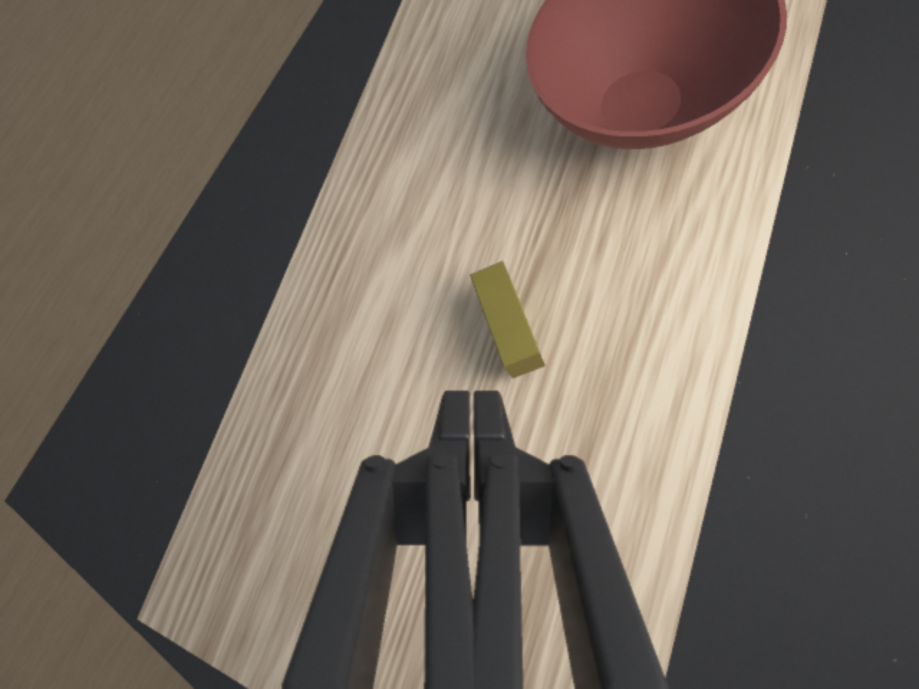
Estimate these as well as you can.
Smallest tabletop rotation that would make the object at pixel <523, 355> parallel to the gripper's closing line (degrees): 72
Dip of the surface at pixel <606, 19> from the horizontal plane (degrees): 51
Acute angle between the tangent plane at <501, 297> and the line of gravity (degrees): 90
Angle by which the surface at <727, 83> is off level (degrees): 49
